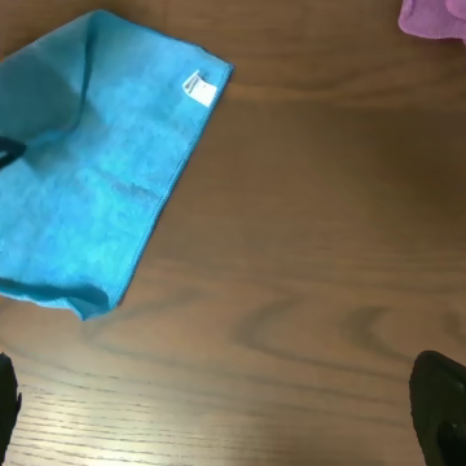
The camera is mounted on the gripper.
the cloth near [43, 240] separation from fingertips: 33.1 centimeters.
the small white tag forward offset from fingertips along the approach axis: 34.2 centimeters.
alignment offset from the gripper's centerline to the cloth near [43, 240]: Left by 15.4 centimeters, down by 9.7 centimeters.
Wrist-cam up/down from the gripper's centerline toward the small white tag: Up.
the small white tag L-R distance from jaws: Left by 0.8 centimeters.
